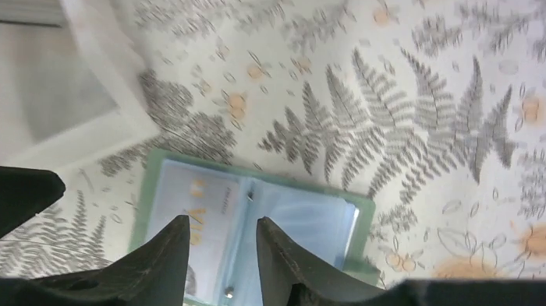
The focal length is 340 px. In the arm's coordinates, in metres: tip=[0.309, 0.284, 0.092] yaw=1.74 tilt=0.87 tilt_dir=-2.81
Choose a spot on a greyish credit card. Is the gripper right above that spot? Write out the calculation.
Greyish credit card: pixel (196, 191)
Going straight down, the gripper lands at: (245, 208)
Error right in the image ≈ -0.034 m
Error up in the image ≈ 0.011 m
Image right, in the arm's axes = (cos(yaw), sin(yaw)) = (cos(1.74), sin(1.74)) = (-0.168, 0.986)
Image up, in the arm's axes = (-sin(yaw), cos(yaw)) = (-0.986, -0.168)
Move = error right × image right + error up × image up = -0.034 × (-0.168, 0.986) + 0.011 × (-0.986, -0.168) = (-0.005, -0.035) m
New position = tip + move = (0.309, 0.284) + (-0.005, -0.035) = (0.304, 0.249) m
Length of the move = √((-0.005)² + (-0.035)²) = 0.035 m
Lined up (within 0.02 m)? 0.035 ≥ 0.02, so no
